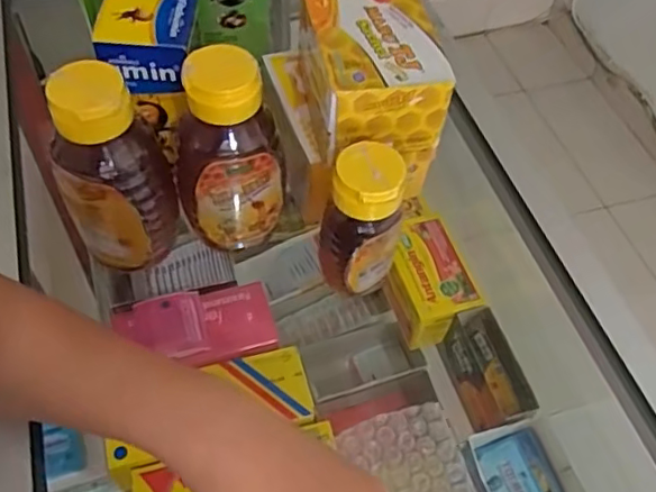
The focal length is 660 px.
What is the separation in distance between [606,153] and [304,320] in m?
1.381

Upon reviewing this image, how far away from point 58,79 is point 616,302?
1784mm

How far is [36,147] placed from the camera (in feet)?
2.289

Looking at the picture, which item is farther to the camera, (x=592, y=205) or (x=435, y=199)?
(x=592, y=205)

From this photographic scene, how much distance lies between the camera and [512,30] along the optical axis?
6.892 ft

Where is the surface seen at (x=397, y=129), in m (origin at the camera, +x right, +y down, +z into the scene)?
(0.039, -0.066, 0.372)

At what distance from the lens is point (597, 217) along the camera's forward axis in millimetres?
1854

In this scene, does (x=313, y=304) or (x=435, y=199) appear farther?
(x=313, y=304)

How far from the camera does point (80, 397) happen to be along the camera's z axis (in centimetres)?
29.9

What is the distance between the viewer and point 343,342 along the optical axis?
822mm

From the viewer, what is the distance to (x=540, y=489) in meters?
0.541

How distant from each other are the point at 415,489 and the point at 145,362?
6.14 inches

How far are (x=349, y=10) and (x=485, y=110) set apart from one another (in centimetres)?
178.8

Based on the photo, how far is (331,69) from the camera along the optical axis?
35.4 cm

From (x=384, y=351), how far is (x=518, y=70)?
1.510 m

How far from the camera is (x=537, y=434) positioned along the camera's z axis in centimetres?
56.4

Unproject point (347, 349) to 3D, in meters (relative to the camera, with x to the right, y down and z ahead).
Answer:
(0.025, 0.131, 0.826)

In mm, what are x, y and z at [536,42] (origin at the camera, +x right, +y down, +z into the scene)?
(653, -639, 2062)

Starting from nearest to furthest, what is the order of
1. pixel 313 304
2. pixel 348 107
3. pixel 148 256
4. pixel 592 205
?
pixel 348 107
pixel 148 256
pixel 313 304
pixel 592 205

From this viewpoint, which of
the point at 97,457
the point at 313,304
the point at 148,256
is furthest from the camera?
the point at 97,457

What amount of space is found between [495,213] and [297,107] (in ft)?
1.151

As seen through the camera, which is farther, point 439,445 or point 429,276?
point 429,276

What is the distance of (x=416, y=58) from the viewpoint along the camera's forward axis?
14.28 inches
